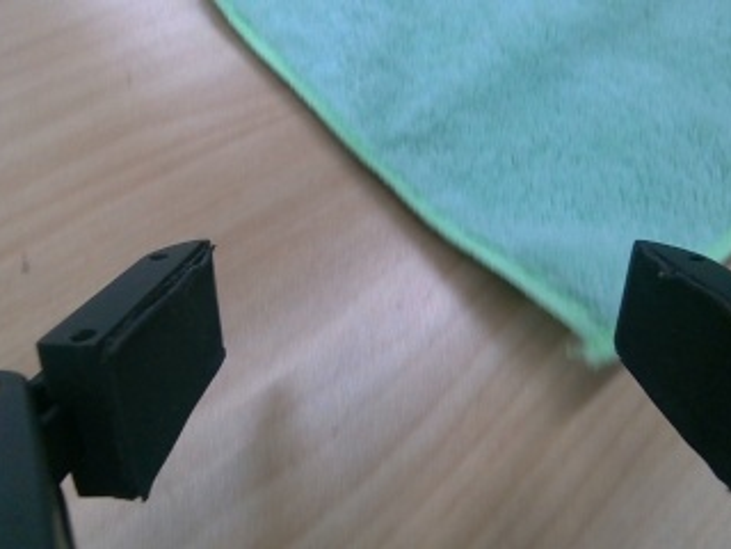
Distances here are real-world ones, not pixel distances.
[request] I want to know how far the spot at pixel column 567, row 449 is from the spot at pixel column 186, row 481. Tell me briefly.
[reply] About 9.9 cm, straight-line.
[request] As seen in the photo, which lies farther from the camera: the spot at pixel column 83, row 197 or the spot at pixel column 213, row 444? Answer in a sentence.
[reply] It would be the spot at pixel column 83, row 197.
[request] So how far away from us is the spot at pixel column 567, row 449 in this picture? Tell me briefly.
[reply] About 12.9 cm.
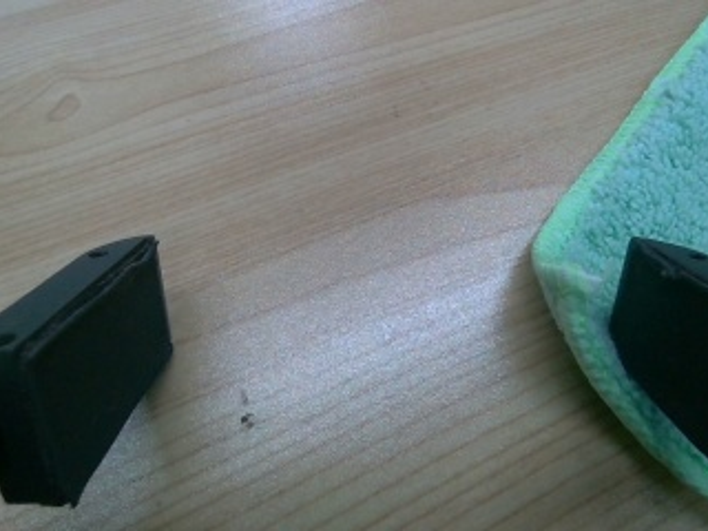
[request] I want to know how far the spot at pixel column 450, row 38 is from the spot at pixel column 282, row 454. Tell me briefly.
[reply] About 11.5 cm, straight-line.
[request] As seen in the photo, which lies farther from the camera: the spot at pixel column 82, row 51 or the spot at pixel column 390, row 436? Answer in a sentence.
[reply] It would be the spot at pixel column 82, row 51.
[request] So how far away from us is the spot at pixel column 116, row 164 in this picture? Tell me briefly.
[reply] About 11.5 cm.
